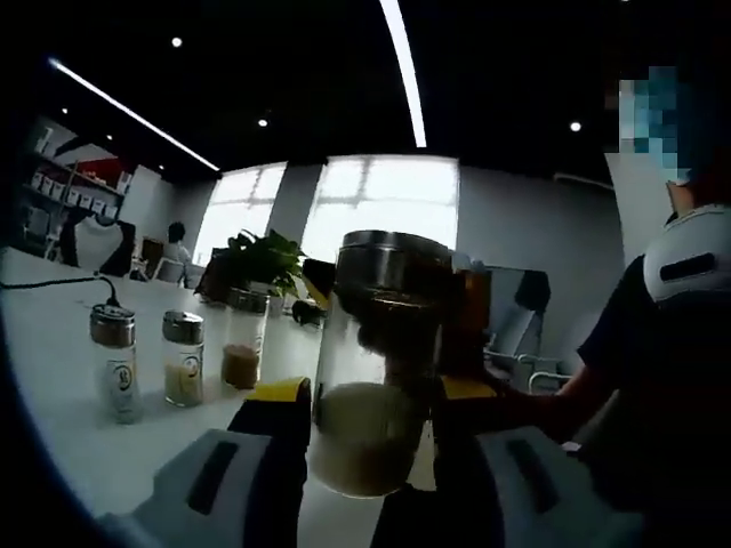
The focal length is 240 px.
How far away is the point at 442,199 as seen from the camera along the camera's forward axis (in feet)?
8.05

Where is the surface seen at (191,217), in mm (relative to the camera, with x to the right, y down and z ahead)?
(-3407, -1039, 3456)

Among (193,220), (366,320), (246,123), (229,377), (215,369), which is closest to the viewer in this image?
(366,320)

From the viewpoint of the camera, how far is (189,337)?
0.534 feet

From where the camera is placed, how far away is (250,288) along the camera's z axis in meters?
0.87

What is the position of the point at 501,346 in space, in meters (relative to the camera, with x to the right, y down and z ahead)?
(1.016, 0.582, 1.652)

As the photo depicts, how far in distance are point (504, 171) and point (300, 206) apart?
2.49 metres

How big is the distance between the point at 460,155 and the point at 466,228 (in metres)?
0.94

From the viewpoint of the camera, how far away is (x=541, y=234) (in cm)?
207.4

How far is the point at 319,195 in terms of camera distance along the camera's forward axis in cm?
285.6

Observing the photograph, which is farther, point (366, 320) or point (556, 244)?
point (556, 244)

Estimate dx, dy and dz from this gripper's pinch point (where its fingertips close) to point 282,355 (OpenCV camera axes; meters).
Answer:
(-0.178, 0.113, 0.310)

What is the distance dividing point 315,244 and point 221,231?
1.85 metres

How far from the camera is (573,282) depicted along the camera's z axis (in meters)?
1.89

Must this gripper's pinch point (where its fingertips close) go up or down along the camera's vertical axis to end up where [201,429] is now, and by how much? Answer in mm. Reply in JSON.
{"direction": "down", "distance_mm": 81}

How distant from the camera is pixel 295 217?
282.3 centimetres

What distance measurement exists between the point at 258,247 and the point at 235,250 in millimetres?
112

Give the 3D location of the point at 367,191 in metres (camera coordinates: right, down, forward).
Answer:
(-0.076, -0.955, 2.696)

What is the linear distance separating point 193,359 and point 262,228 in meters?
3.22

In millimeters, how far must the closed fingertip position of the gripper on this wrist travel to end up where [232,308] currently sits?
205

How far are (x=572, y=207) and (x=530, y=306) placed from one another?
138.1cm

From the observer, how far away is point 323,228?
2.75 meters

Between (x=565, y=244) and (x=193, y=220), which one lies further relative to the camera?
(x=193, y=220)

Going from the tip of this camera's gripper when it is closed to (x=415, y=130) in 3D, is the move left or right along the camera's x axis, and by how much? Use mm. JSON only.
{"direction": "right", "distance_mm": 404}

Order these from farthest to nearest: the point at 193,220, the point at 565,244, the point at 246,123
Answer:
the point at 193,220
the point at 246,123
the point at 565,244

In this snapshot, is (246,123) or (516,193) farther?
(246,123)

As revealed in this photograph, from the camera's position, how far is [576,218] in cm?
196.6
